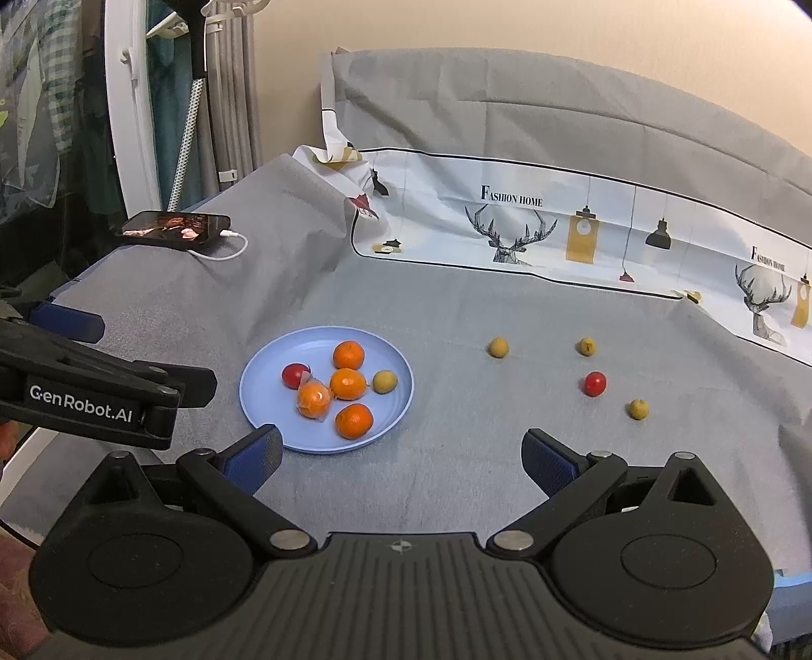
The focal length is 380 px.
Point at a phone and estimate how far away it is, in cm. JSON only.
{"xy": [173, 230], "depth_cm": 40.3}
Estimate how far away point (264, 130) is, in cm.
101.1
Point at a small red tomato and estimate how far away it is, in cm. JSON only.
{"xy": [292, 374], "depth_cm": 42.8}
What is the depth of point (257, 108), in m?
0.967
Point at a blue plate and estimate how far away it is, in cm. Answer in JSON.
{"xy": [266, 399], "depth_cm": 41.5}
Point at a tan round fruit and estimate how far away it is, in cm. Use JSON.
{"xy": [384, 381], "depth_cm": 43.3}
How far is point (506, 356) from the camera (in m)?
0.508
